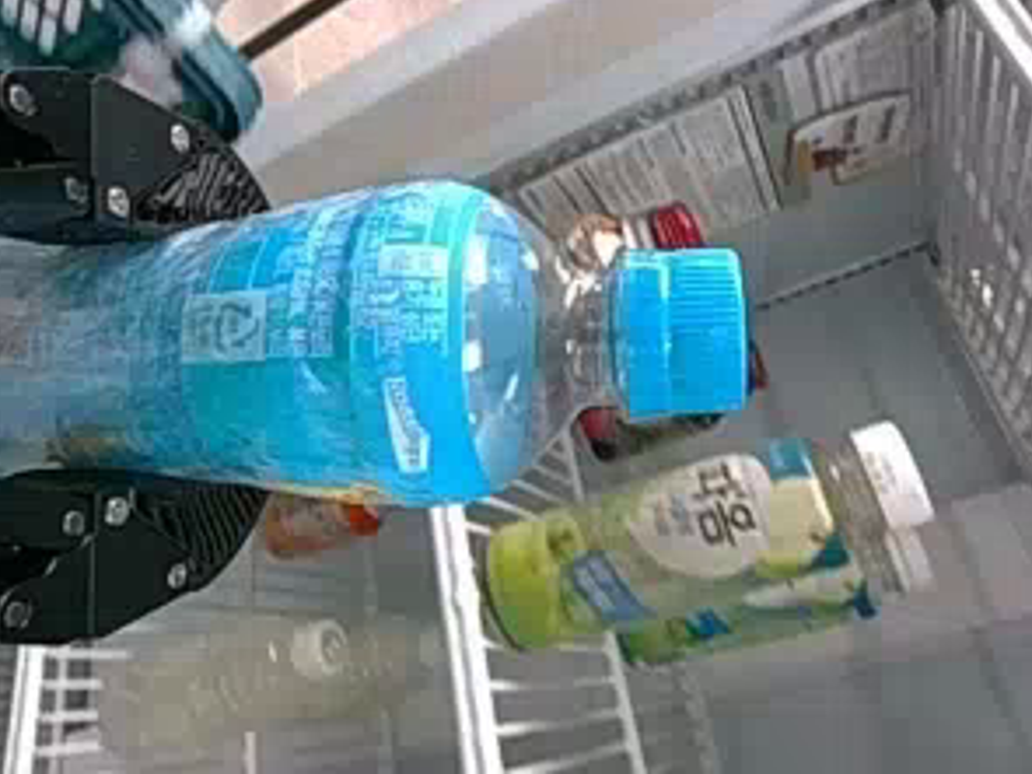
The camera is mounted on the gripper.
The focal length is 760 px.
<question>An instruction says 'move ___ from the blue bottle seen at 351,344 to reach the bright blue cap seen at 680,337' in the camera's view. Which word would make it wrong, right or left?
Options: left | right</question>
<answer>left</answer>
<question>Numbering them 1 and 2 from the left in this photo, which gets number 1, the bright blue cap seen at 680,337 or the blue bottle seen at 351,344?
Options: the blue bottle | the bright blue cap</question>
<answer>the blue bottle</answer>
